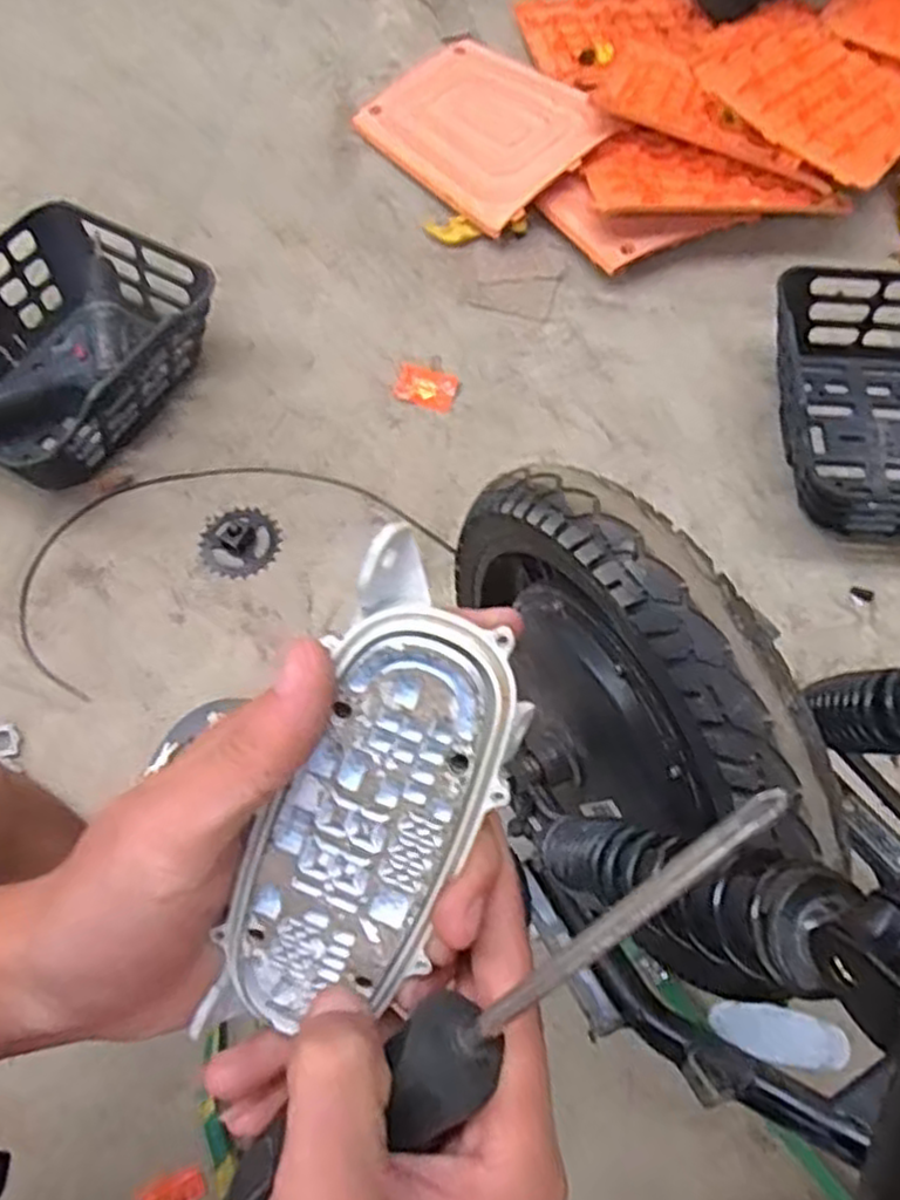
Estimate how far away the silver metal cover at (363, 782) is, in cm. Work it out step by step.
Endpoints: (393, 523), (196, 1034)
Actual span ≈ 13.8 cm
Span in pixels = √((393 - 196)² + (1034 - 523)²) = 548 px
Focal length ≈ 830 px
Distance from the camera = focal length × actual span / span in pixels = 830 × 13.8 / 548 = 20.9 cm
